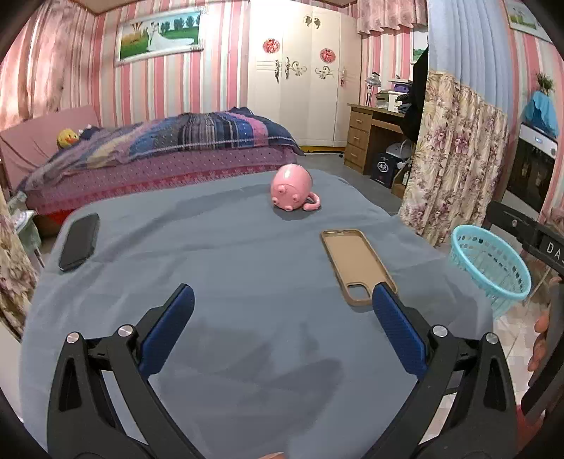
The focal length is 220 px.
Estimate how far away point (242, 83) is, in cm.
259.5
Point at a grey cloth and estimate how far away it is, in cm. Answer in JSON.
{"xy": [273, 365], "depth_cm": 17.6}
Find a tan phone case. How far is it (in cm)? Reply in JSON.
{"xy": [357, 265], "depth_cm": 29.7}
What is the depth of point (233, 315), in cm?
22.3
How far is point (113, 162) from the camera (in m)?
0.947
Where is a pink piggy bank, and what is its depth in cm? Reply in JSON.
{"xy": [290, 187], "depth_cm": 39.3}
